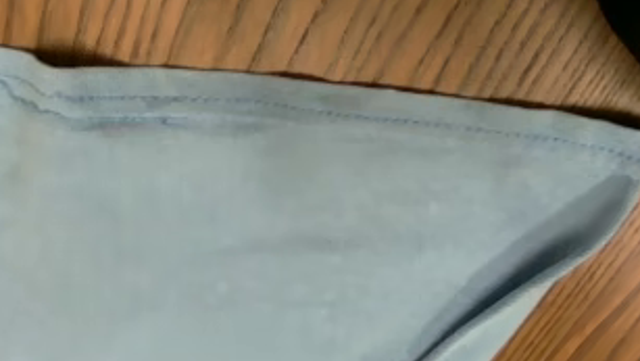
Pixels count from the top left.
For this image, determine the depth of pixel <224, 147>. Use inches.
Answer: approximately 8.3 inches
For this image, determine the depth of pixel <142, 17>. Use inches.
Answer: approximately 7.5 inches
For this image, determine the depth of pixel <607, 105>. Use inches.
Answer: approximately 7.8 inches
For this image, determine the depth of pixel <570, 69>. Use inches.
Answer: approximately 7.6 inches
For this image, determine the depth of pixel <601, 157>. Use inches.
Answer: approximately 8.2 inches
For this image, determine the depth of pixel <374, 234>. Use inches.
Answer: approximately 8.8 inches
